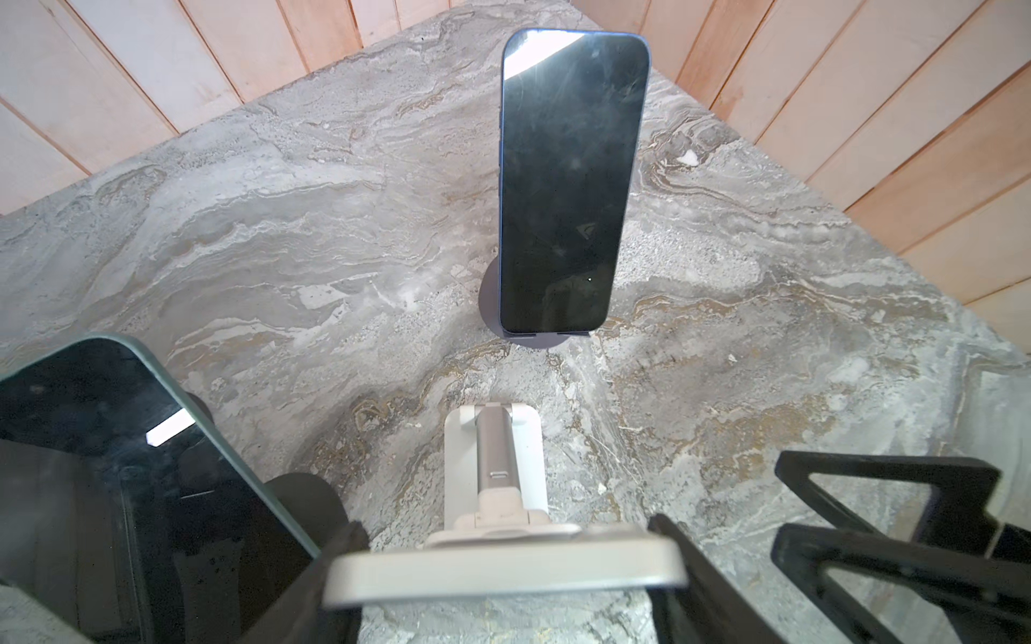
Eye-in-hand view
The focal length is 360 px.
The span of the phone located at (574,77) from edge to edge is 7.0 centimetres.
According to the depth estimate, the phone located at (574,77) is 17.0 centimetres from the camera.
